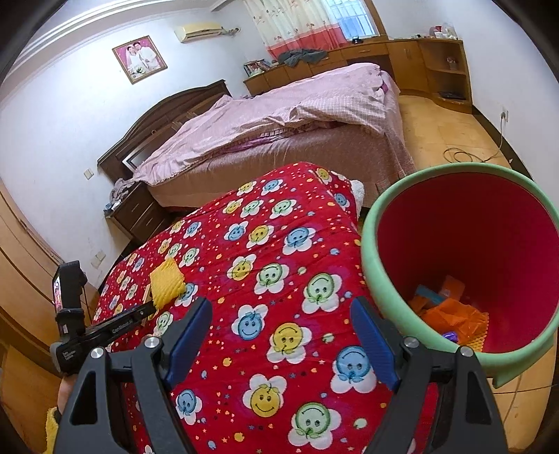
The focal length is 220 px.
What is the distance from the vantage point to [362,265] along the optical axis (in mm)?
172

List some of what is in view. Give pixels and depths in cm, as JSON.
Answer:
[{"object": "bed", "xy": [280, 140], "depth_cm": 81.9}, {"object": "green-rimmed red bin", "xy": [381, 279], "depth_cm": 14.4}]

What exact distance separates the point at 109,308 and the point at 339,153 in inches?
32.58

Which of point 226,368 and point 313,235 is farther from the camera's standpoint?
point 313,235

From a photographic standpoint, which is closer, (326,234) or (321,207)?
(326,234)

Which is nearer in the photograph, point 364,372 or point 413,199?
point 364,372

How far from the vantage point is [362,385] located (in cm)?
11.6

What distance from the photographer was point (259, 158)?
34.85 inches

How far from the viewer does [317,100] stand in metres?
0.661

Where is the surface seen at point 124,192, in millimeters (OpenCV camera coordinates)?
(-1373, -443, 1491)

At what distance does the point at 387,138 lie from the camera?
59.6 cm

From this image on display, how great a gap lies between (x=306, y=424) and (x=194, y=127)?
2.363 meters

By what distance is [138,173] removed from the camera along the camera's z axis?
1609 mm

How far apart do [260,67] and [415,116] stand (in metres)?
2.620

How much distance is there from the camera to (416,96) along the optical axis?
1.795m

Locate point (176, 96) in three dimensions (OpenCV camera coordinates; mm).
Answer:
(-1241, -1758, 1912)

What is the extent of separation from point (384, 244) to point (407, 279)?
0.138 metres

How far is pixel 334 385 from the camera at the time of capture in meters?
0.125
